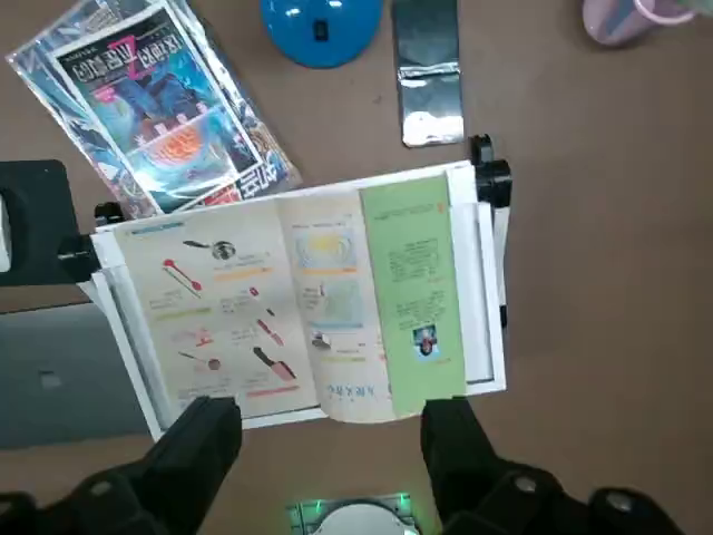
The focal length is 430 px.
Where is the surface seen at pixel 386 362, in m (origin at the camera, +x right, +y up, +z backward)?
(0.026, -0.092, -0.437)

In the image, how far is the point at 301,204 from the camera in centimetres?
41.2

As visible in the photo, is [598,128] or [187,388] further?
[598,128]

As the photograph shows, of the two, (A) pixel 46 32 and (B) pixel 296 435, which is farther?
(B) pixel 296 435

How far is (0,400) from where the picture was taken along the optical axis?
623 millimetres

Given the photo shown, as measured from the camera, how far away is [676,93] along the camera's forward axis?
521mm

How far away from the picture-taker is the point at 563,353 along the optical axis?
0.616 meters

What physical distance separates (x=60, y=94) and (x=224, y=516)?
0.653 meters

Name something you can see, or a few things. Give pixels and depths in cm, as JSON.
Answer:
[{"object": "glossy magazine", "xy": [150, 100], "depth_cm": 49.6}, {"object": "book", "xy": [324, 313], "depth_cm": 43.2}, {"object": "dark phone", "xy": [429, 67], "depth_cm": 50.7}]

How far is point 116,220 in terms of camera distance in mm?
540

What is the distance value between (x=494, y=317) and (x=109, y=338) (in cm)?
51.4

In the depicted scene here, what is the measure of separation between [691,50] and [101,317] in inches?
32.29

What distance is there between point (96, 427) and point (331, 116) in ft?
1.854

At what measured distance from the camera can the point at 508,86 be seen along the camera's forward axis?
1.702 feet

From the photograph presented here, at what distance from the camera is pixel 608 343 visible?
61.2cm

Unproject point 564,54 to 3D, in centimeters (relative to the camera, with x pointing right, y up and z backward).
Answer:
(24.3, 26.0, -50.9)

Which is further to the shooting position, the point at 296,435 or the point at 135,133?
the point at 296,435

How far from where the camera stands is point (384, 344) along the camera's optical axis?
1.417ft
